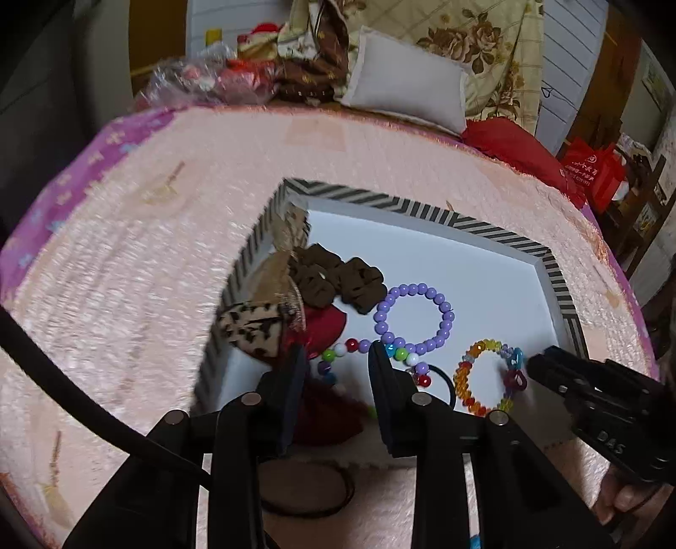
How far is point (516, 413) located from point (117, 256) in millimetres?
407

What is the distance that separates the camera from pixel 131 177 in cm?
27.4

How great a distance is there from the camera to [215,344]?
141 millimetres

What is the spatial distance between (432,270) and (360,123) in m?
0.386

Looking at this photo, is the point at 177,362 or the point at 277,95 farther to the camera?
the point at 277,95

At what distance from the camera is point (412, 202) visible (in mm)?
241

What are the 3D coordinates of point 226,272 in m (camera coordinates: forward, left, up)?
(0.208, 0.096, 0.009)

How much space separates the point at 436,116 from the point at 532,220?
1.609ft

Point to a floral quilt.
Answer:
(486,47)

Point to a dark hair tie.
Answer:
(304, 490)

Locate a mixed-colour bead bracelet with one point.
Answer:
(353,344)

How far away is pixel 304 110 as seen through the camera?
0.470m

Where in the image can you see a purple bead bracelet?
(444, 304)

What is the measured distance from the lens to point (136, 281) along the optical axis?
0.187 metres

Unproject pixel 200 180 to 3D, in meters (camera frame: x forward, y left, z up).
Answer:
(0.282, 0.178, 0.133)

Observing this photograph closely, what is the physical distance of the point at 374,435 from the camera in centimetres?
14.7

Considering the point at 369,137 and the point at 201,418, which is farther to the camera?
the point at 369,137

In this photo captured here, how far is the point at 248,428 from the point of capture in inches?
2.69

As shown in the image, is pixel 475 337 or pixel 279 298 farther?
pixel 475 337

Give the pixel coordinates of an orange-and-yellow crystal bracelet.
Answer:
[461, 376]

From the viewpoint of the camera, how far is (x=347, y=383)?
166mm

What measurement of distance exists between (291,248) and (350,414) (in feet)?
0.394
